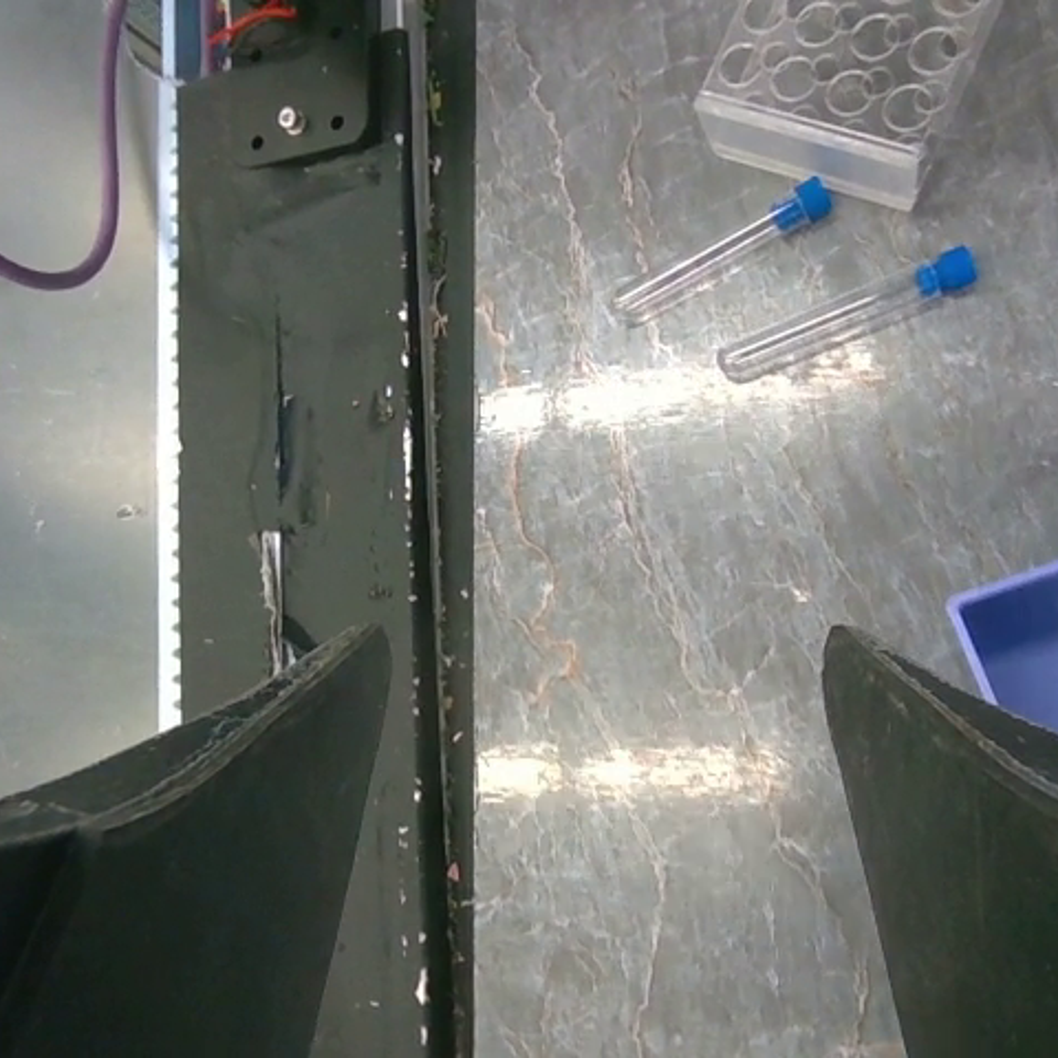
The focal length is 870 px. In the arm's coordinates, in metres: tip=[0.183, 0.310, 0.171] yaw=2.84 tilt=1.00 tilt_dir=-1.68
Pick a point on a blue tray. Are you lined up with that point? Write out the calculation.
Blue tray: at (1056, 638)
Spot straight below the gripper: (739, 635)
Offset right in the image ≈ 0.100 m
Offset up in the image ≈ -0.001 m
Image right, in the arm's axes = (cos(yaw), sin(yaw)) = (cos(2.84), sin(2.84)) = (-0.955, 0.297)
Image up, in the arm's axes = (-sin(yaw), cos(yaw)) = (-0.297, -0.955)
Move = offset right · image right + offset up · image up = 0.100 · (-0.955, 0.297) + (-0.001) · (-0.297, -0.955) = (-0.095, 0.031) m
Goal = tip + move = (0.183, 0.310) + (-0.095, 0.031) = (0.088, 0.341) m
Distance to move = √((-0.095)² + 0.031²) = 0.100 m
Lined up (within 0.02 m)? 0.100 ≥ 0.02, so no
